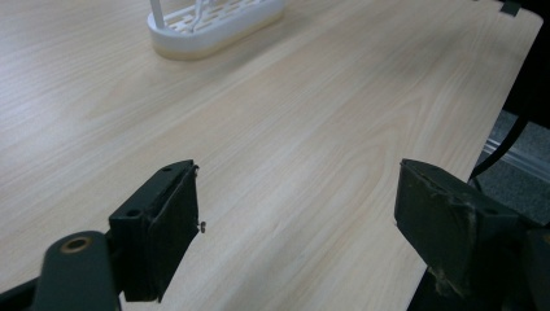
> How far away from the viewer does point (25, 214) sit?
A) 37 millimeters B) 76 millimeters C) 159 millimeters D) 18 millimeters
C) 159 millimeters
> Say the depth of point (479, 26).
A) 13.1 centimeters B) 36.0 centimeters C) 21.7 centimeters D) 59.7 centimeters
B) 36.0 centimeters
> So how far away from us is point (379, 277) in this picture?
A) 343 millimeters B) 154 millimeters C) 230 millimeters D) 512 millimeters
B) 154 millimeters
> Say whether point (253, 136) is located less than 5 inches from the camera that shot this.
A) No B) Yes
A) No
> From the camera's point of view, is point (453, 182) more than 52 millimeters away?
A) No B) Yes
B) Yes
